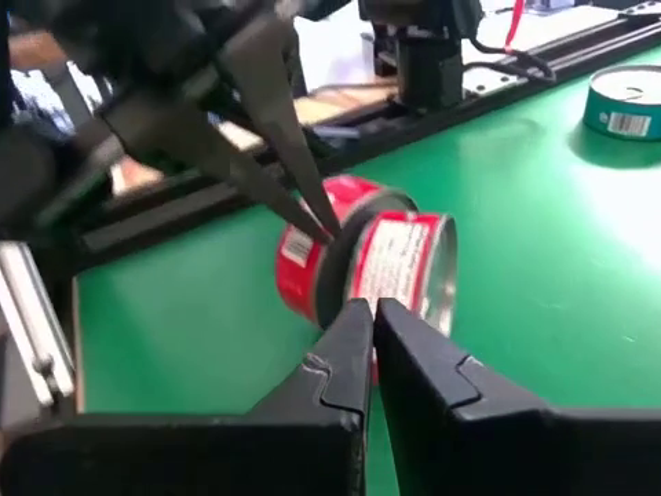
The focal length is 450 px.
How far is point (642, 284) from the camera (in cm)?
25.9
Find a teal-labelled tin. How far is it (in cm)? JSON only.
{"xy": [645, 97], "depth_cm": 36.7}
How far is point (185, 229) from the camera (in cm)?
36.4
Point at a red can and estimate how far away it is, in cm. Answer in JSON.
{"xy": [310, 262], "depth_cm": 21.0}
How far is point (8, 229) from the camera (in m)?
0.154
